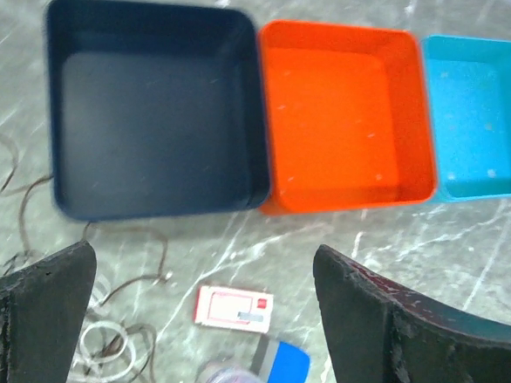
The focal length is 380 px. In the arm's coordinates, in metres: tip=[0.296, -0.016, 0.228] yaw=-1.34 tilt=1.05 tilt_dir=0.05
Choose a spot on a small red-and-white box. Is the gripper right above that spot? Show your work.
Small red-and-white box: pixel (235, 308)
Spot straight below the gripper: (143, 251)
Error right in the picture ≈ 0.086 m
Error up in the picture ≈ -0.053 m
Picture right, in the arm's axes = (cos(yaw), sin(yaw)) = (cos(-1.34), sin(-1.34)) = (0.229, -0.973)
Picture up, in the arm's axes = (-sin(yaw), cos(yaw)) = (0.973, 0.229)
Move = error right × picture right + error up × picture up = 0.086 × (0.229, -0.973) + (-0.053) × (0.973, 0.229) = (-0.032, -0.096) m
New position = tip + move = (0.296, -0.016) + (-0.032, -0.096) = (0.264, -0.112) m
Length of the move = √((-0.032)² + (-0.096)²) = 0.101 m
Lined up (within 0.02 m)? 0.101 ≥ 0.02, so no
